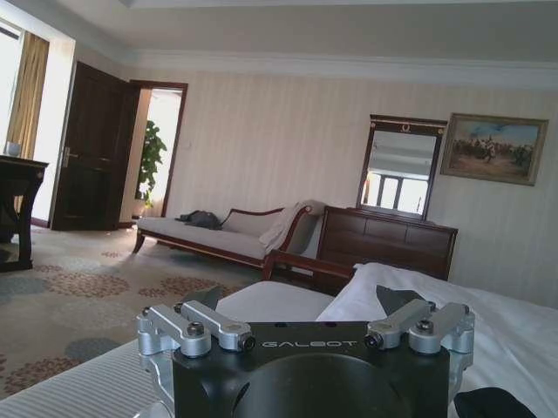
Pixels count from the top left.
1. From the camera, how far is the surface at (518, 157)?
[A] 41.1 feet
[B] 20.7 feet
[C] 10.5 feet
[C] 10.5 feet
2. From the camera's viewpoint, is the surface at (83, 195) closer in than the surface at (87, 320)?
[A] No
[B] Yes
[A] No
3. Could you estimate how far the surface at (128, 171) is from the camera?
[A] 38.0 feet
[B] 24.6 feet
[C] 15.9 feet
[C] 15.9 feet
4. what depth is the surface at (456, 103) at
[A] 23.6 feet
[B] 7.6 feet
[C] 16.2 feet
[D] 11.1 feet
[D] 11.1 feet
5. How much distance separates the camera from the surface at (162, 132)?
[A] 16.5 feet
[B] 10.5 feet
[A] 16.5 feet
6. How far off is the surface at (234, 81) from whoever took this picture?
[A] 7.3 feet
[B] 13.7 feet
[B] 13.7 feet
